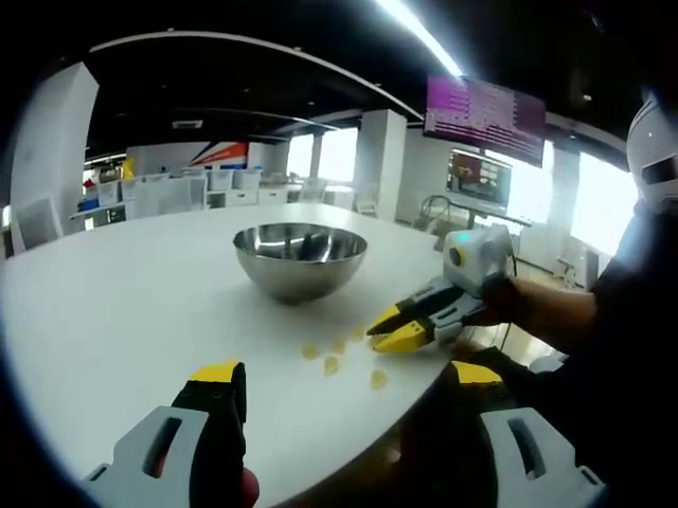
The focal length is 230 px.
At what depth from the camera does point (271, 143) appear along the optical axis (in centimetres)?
610.5

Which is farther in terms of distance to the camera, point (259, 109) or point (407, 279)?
point (259, 109)

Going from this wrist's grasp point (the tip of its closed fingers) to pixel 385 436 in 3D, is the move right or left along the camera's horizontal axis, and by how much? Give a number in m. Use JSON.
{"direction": "right", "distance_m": 0.035}

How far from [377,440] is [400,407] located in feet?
0.134

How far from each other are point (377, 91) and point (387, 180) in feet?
6.473

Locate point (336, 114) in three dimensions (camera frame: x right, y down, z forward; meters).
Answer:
(-0.222, -3.565, 4.769)

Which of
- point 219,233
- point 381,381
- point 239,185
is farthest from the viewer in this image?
point 239,185

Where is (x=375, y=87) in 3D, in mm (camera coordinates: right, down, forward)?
(522, -2949, 3027)

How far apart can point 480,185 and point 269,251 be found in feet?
3.082

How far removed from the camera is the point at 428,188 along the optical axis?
478.0cm

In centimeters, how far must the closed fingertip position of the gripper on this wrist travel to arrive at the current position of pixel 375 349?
11.9

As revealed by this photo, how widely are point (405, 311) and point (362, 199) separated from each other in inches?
155.26

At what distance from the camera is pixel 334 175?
5.609 m

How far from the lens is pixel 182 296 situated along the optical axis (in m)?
0.275

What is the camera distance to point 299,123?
5363 mm

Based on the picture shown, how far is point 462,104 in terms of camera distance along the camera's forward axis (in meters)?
0.721

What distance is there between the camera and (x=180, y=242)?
489mm

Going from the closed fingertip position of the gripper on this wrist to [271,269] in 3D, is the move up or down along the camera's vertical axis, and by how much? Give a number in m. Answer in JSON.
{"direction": "up", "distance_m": 0.038}

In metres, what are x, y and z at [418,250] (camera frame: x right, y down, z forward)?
(0.222, -0.024, 0.652)

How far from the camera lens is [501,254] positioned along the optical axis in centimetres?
20.2

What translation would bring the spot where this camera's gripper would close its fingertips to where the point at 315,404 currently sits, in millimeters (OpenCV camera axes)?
(-23, 75, 38)

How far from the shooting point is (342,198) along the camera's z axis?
10.676ft

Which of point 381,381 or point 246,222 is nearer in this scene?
point 381,381

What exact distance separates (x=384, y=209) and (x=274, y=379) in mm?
4910

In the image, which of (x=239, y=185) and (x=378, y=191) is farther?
(x=378, y=191)

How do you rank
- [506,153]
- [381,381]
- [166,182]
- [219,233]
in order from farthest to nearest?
[166,182] → [506,153] → [219,233] → [381,381]

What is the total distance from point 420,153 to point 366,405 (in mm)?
5510
